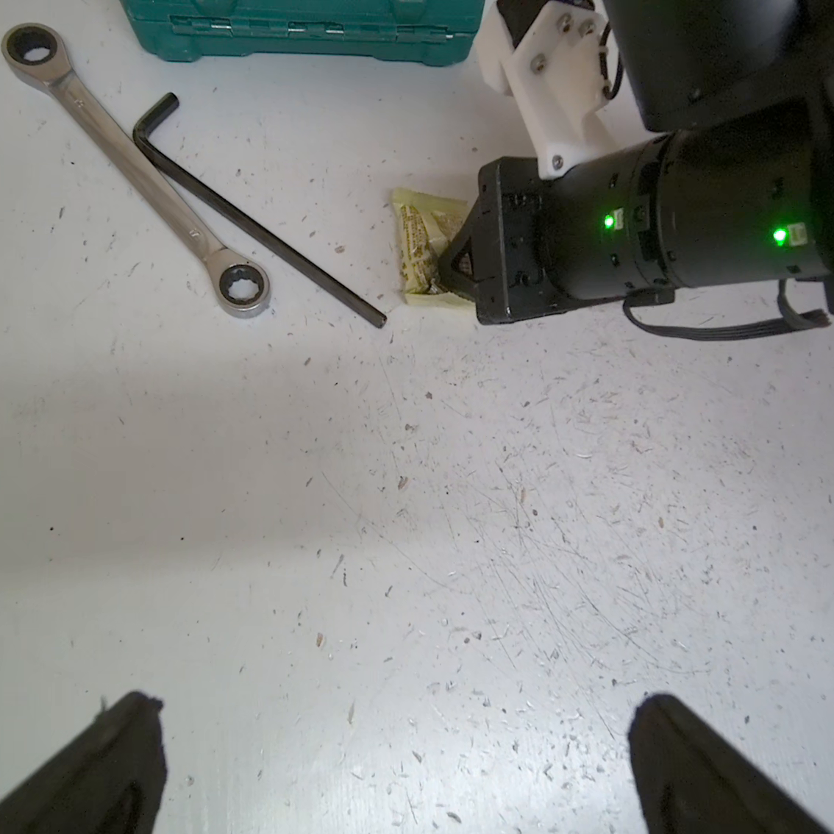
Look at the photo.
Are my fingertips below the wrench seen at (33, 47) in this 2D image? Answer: yes
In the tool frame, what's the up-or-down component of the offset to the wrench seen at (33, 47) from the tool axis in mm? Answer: up 156
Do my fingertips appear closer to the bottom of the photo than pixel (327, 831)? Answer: no
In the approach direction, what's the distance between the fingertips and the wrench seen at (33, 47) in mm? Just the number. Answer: 328
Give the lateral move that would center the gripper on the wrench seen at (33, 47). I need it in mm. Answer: left 238
